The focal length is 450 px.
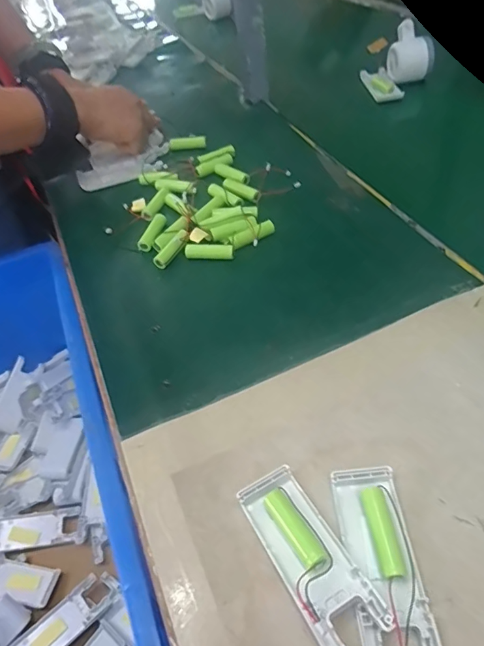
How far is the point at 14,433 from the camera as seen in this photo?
0.65m

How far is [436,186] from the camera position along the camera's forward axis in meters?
1.03

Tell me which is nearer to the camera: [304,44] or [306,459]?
[306,459]

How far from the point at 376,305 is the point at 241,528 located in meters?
0.22

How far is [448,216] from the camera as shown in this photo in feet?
3.32

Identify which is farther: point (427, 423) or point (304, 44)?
point (304, 44)

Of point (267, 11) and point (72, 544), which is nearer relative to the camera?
point (72, 544)

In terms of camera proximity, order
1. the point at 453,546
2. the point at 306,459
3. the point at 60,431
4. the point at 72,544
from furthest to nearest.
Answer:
the point at 60,431, the point at 72,544, the point at 306,459, the point at 453,546

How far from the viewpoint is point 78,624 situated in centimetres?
47.5

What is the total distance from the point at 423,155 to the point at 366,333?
84.9cm

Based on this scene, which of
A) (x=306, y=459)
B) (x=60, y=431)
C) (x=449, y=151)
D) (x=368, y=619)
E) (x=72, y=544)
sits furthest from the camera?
(x=449, y=151)

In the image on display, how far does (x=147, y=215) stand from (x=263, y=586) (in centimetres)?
39.2

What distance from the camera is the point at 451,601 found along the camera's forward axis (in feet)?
0.81

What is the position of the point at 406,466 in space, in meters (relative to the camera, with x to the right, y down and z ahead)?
(0.109, 0.095, 0.299)

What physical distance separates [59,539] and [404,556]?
1.476 feet

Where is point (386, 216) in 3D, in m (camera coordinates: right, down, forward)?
(0.156, -0.114, 0.488)

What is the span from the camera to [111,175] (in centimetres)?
59.6

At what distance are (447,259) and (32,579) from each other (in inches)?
22.42

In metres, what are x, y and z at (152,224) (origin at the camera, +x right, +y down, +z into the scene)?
(-0.096, -0.106, 0.488)

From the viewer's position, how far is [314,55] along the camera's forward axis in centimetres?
209.8

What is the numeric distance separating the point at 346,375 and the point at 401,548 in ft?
0.42

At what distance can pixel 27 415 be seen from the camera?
25.55 inches

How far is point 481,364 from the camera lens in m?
0.34
